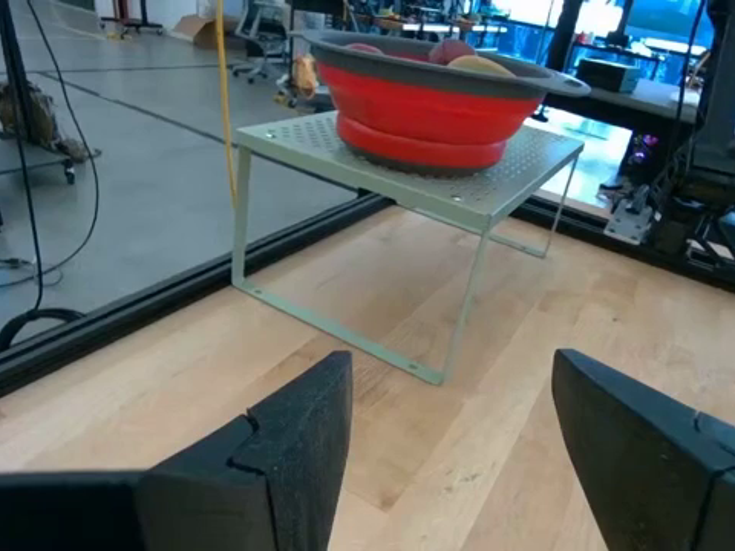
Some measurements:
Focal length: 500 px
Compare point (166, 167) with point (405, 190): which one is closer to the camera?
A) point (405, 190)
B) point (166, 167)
A
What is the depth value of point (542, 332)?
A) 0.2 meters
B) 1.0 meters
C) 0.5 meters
C
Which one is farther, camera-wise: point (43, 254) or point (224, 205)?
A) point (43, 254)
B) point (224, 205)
B
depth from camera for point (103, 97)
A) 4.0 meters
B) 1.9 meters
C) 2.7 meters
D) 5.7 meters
A
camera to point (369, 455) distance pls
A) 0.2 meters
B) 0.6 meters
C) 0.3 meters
C
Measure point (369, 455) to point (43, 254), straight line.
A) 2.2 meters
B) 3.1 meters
A
